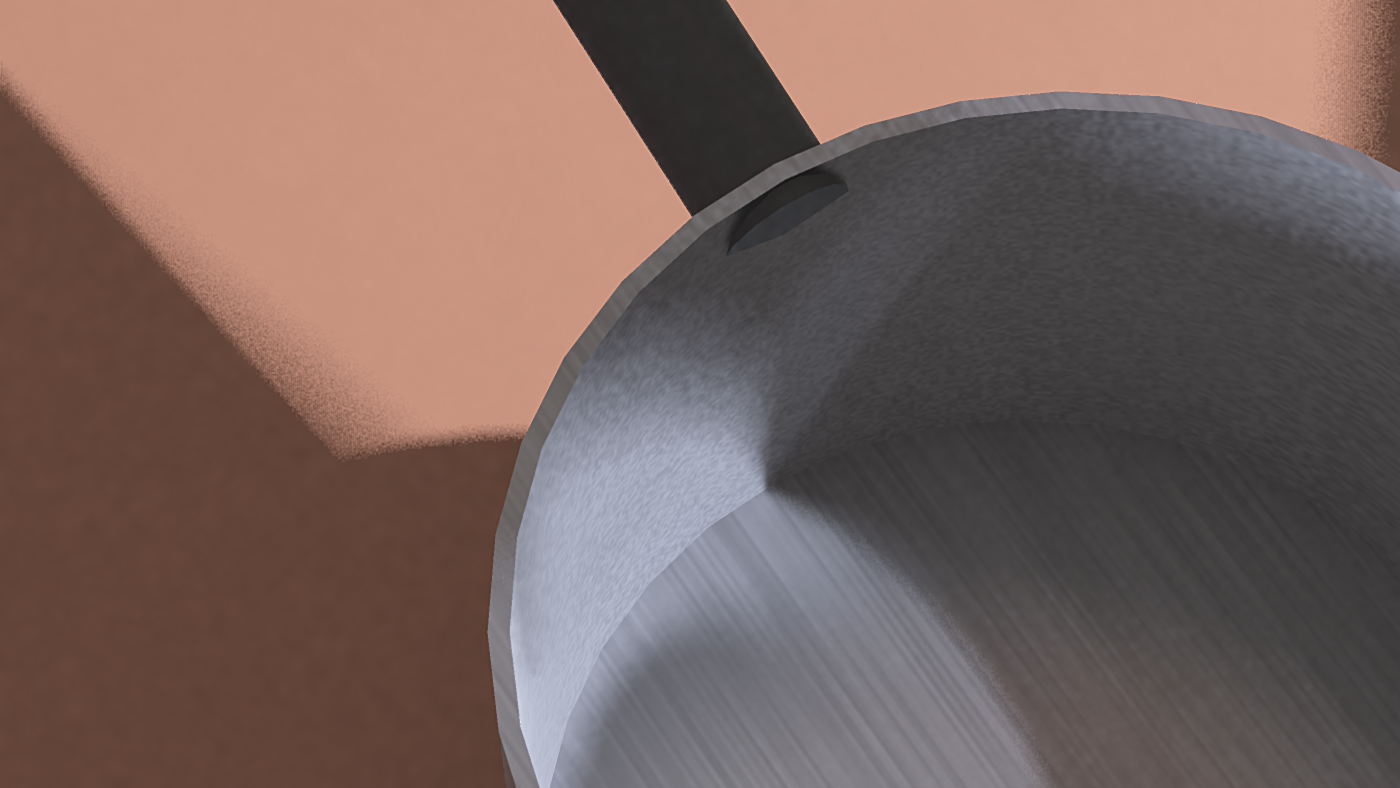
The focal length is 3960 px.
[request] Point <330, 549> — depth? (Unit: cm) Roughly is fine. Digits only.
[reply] 65
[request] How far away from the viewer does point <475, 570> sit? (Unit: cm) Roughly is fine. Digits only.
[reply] 65
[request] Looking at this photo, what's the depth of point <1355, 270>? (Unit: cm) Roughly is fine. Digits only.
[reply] 59
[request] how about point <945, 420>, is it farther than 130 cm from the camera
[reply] no
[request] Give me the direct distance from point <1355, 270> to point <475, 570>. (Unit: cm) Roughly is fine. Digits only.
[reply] 15
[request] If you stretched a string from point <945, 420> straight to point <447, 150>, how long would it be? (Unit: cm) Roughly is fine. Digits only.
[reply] 10
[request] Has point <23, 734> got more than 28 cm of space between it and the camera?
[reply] yes
